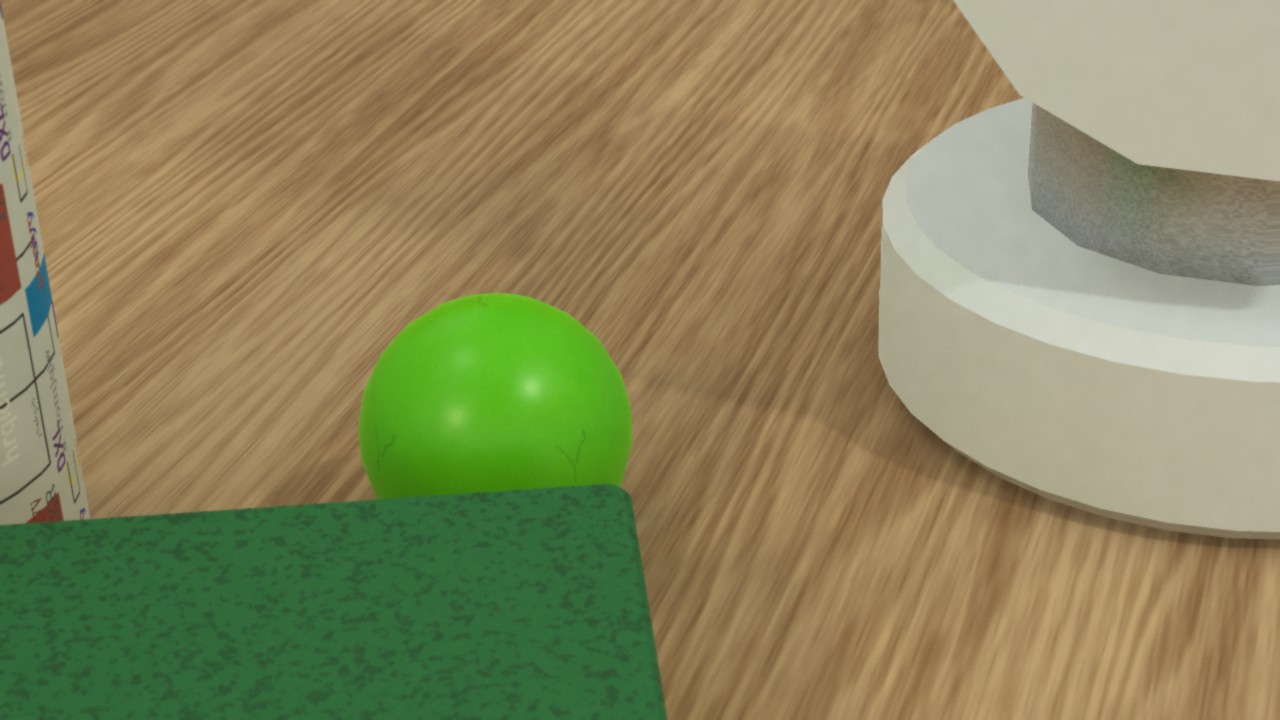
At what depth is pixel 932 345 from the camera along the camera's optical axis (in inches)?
14.16

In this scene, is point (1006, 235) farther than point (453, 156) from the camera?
No

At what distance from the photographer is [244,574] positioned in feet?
0.912

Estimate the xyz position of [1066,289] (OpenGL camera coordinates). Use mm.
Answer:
(69, 11, -344)

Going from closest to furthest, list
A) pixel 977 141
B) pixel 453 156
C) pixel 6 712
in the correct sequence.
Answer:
1. pixel 6 712
2. pixel 977 141
3. pixel 453 156

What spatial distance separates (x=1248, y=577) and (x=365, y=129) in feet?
0.834

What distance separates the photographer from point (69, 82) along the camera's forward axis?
21.28 inches

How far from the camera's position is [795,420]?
1.243 ft

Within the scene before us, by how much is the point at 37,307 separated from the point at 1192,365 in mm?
175

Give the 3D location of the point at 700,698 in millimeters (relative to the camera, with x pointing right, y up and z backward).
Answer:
(9, -49, -308)

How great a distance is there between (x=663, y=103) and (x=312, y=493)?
0.618 feet

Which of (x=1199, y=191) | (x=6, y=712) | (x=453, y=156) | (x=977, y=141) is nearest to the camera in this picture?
(x=6, y=712)

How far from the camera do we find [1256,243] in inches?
13.40

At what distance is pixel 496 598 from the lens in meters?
0.272

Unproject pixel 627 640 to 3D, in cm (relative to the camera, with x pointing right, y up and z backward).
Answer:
(-0.2, -3.5, -26.3)

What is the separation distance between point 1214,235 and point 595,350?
0.102 metres

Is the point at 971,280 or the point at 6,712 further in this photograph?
the point at 971,280

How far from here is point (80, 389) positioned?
1.299 feet

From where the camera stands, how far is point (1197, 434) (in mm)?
330

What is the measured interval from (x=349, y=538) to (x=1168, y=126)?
0.452 feet

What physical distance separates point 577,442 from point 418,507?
0.035 m

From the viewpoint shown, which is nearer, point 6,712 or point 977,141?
point 6,712

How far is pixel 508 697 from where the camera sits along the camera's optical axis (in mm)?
253
